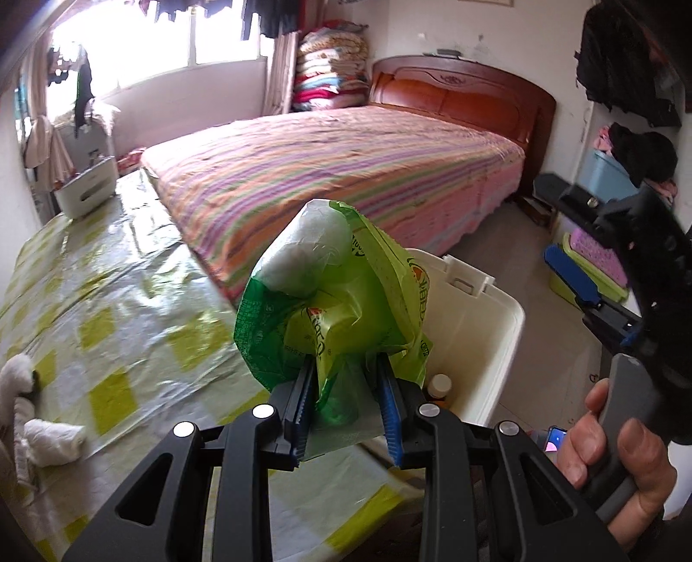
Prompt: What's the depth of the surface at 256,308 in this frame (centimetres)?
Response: 10.0 centimetres from the camera.

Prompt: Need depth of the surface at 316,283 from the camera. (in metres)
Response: Looks like 0.102 metres.

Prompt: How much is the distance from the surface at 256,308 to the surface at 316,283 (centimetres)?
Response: About 2.6 centimetres apart.

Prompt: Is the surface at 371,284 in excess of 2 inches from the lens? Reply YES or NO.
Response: YES

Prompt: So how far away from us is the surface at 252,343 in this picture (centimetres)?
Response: It's 10.4 centimetres away.

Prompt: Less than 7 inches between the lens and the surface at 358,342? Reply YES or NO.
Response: YES

